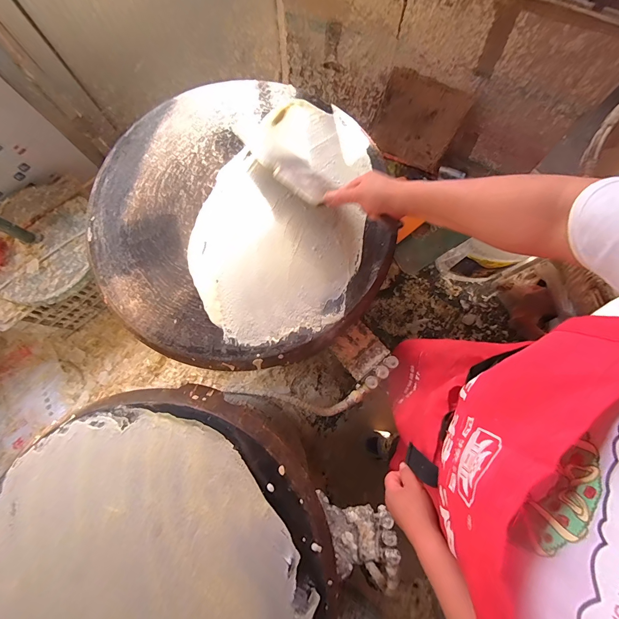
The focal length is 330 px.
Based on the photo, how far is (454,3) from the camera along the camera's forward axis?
0.618 m

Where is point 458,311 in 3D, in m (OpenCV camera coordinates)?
(0.634, 0.007, 1.400)

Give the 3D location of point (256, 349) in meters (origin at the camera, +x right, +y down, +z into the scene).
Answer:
(-0.100, 0.076, 0.620)

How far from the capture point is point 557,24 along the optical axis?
0.575m

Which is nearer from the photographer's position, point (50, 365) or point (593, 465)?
point (593, 465)

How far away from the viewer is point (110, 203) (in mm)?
690

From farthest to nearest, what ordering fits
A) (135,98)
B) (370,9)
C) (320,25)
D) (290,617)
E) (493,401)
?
(135,98), (320,25), (370,9), (290,617), (493,401)

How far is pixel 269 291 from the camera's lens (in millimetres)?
639

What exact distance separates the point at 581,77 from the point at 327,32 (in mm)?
538

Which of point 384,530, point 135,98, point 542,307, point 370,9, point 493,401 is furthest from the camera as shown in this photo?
point 542,307

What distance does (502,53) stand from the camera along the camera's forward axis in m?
0.658

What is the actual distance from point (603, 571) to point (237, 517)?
0.521 metres

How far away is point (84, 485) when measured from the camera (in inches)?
22.84

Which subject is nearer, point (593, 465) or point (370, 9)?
point (593, 465)

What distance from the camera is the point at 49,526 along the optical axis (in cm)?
57.0

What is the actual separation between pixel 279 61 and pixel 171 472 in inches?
45.54

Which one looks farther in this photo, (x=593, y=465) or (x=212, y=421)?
(x=212, y=421)

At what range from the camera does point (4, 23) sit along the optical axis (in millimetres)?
834

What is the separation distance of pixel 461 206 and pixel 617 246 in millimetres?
177

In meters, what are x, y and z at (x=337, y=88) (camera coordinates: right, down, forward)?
(0.075, -0.593, 0.879)

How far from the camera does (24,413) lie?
1301 mm

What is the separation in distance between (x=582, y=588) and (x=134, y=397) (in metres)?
0.656

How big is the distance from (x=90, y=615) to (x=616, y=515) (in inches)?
29.37
